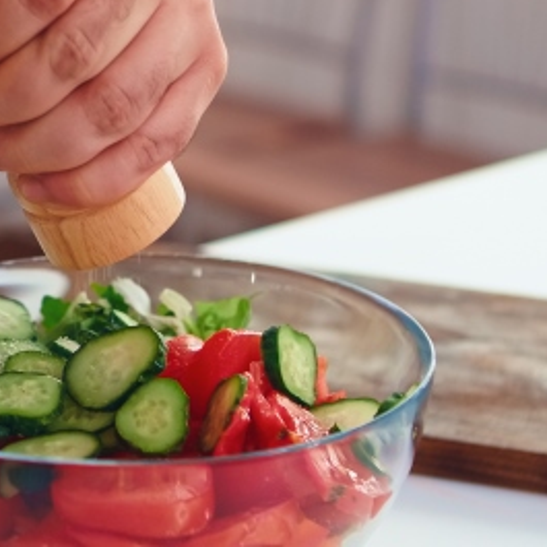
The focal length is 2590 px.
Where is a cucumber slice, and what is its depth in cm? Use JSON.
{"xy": [114, 366], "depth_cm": 94.8}
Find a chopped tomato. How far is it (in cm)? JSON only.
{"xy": [137, 500], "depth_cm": 87.3}
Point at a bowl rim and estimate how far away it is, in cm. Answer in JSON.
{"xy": [145, 463], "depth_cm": 87.3}
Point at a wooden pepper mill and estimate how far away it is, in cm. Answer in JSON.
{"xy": [54, 223], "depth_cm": 100.7}
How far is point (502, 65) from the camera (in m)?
2.791
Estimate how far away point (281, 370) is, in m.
0.953
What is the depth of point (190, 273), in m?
1.099
